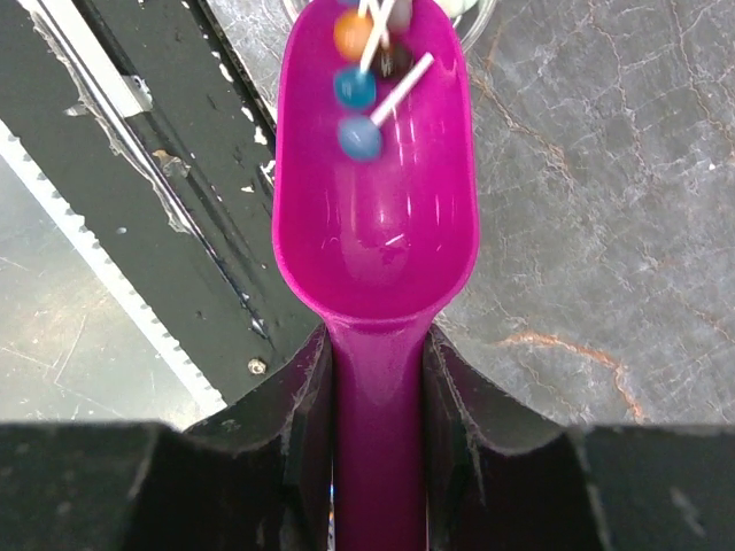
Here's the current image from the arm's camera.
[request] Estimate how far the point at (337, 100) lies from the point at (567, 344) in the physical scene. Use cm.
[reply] 21.6 cm
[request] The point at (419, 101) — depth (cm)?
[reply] 15.8 cm
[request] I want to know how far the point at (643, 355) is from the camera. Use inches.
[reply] 11.8 in
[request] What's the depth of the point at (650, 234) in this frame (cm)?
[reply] 26.7 cm
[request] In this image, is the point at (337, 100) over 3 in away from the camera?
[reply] yes
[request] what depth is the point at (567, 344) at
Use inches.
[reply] 11.8 in
